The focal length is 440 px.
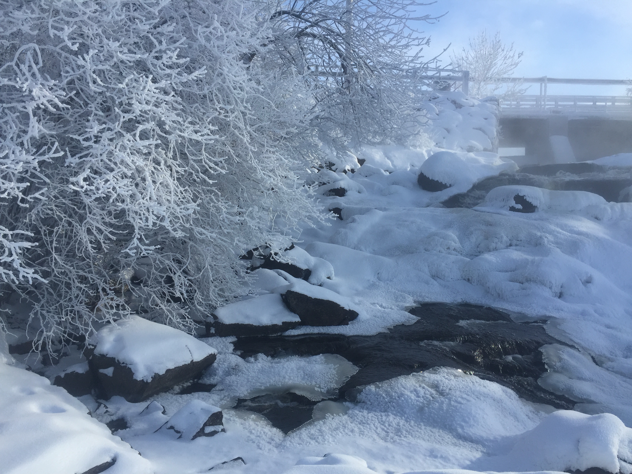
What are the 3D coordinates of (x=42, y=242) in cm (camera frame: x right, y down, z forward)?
(-256, 5, 417)

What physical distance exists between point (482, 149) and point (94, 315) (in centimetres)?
1431

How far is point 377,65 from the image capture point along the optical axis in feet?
21.3

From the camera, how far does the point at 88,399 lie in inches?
145

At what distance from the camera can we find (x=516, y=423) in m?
3.37

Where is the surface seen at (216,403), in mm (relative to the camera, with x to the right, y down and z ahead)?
(-819, 1362, 3646)

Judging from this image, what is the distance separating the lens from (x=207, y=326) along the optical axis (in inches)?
198

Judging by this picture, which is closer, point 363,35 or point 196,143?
point 196,143

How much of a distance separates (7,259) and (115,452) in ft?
4.61

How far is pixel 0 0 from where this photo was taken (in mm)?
3373

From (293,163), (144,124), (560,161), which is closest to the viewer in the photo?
(144,124)

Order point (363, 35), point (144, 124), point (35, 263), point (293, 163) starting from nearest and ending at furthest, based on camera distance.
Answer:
1. point (144, 124)
2. point (35, 263)
3. point (293, 163)
4. point (363, 35)

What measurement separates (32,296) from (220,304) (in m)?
1.94

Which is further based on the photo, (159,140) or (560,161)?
(560,161)

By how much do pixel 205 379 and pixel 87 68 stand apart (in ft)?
9.08

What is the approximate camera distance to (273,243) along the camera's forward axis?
550cm

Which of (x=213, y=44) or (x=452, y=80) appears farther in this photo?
(x=452, y=80)

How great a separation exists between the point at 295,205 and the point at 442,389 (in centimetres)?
269

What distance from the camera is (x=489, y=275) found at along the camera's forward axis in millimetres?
6664

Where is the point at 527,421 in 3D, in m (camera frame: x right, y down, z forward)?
(1.64, 1.42, 3.43)

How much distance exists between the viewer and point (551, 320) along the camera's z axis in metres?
5.59

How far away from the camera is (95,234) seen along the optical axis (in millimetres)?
3920

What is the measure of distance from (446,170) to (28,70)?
9015 mm
